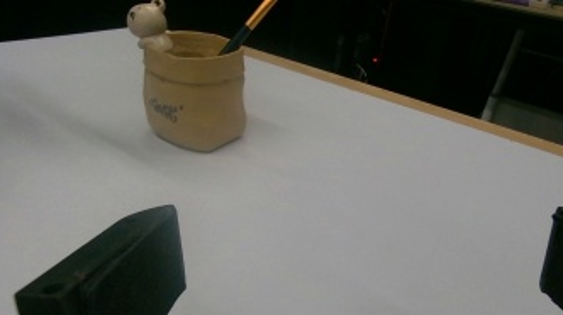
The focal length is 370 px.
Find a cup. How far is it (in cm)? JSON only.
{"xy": [195, 88], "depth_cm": 27.2}
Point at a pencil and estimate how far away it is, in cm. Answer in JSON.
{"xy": [250, 26], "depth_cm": 28.9}
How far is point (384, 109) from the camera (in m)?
0.429
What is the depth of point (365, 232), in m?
0.245
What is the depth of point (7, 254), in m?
0.197
